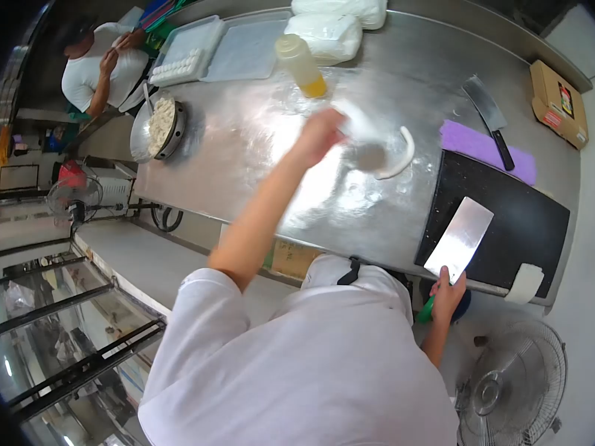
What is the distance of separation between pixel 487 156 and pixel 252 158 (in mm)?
666

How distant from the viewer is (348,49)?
46.4 centimetres

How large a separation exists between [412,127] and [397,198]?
198mm

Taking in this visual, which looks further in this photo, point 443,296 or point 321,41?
point 321,41

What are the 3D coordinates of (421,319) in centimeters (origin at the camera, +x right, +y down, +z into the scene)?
(30.3, 23.6, 46.6)

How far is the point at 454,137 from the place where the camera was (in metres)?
0.47

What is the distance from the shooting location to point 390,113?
529 mm

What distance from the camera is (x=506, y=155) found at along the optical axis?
40.6cm

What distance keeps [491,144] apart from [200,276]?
2.391 ft

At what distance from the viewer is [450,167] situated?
1.544 feet

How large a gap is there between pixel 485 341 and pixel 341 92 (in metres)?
1.14

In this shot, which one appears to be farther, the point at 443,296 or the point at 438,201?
the point at 438,201

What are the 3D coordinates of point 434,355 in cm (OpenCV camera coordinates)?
(30.2, 29.6, 38.0)

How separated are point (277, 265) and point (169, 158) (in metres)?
1.00

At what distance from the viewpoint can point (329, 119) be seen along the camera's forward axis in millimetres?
335

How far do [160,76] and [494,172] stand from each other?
47.79 inches

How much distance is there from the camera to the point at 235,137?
667 millimetres

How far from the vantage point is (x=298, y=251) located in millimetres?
1437

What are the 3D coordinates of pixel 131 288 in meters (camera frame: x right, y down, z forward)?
(-0.878, 0.327, 0.933)

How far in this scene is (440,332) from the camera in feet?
1.25
